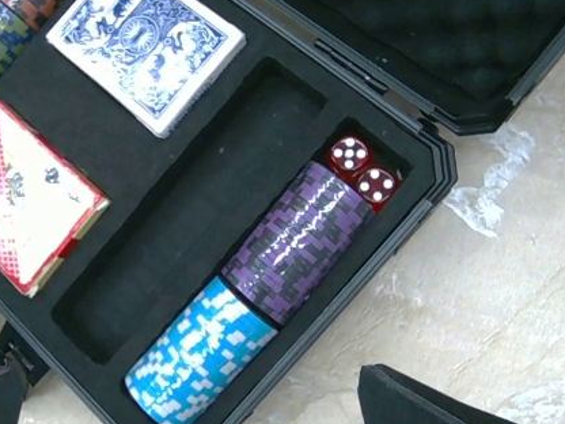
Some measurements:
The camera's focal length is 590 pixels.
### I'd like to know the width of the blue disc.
roughly 3.7 cm

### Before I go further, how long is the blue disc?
roughly 6.7 cm

